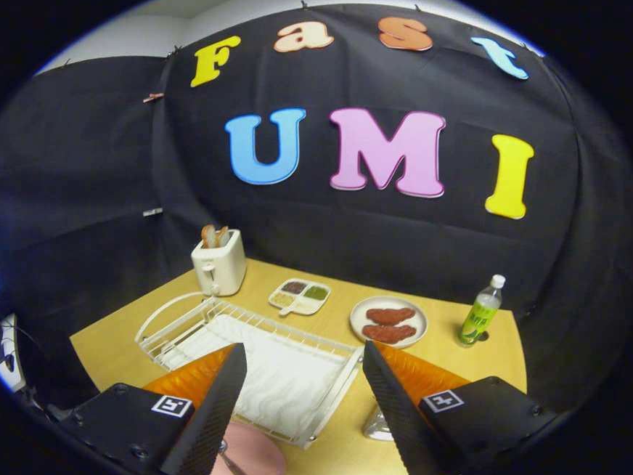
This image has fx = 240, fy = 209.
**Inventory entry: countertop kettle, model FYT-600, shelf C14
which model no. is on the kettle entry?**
FYT-600

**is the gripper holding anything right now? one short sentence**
No, the fingers are apart with nothing gripped between them.

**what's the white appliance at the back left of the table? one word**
toaster

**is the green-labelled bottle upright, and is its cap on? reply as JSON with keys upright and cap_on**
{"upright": true, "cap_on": true}

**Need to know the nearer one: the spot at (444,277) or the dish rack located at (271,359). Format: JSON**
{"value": "dish rack located at (271,359)"}

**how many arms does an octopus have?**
eight arms

